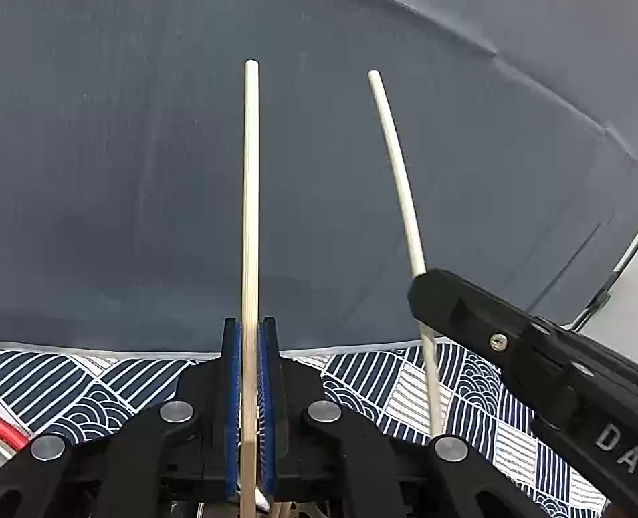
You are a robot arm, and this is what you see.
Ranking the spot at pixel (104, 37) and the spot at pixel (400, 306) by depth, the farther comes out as the spot at pixel (400, 306).
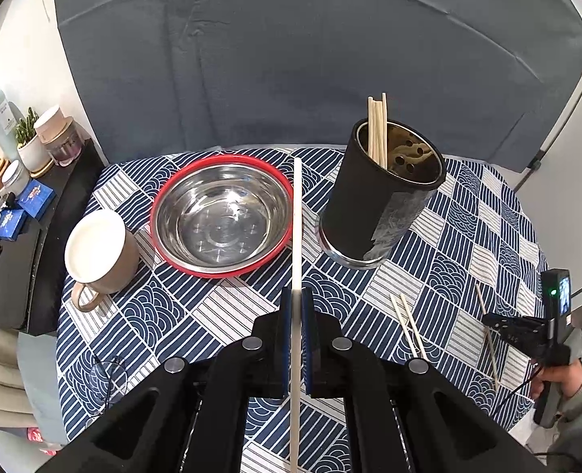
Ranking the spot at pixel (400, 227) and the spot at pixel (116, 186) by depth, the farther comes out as the spot at pixel (116, 186).
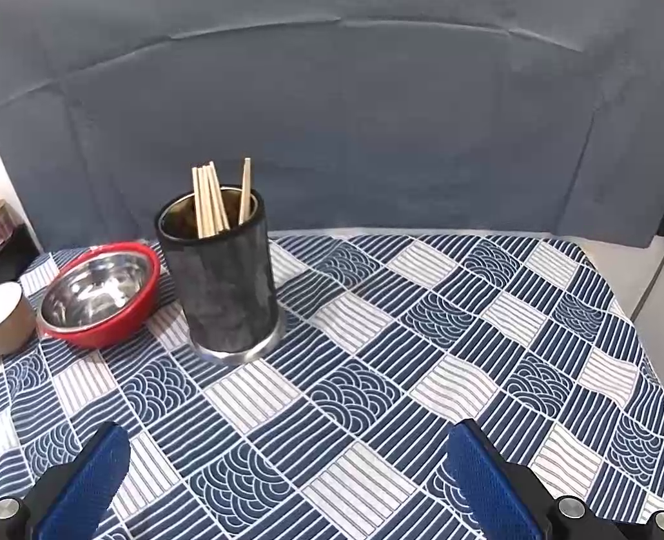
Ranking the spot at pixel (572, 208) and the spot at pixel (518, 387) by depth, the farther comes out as the spot at pixel (572, 208).
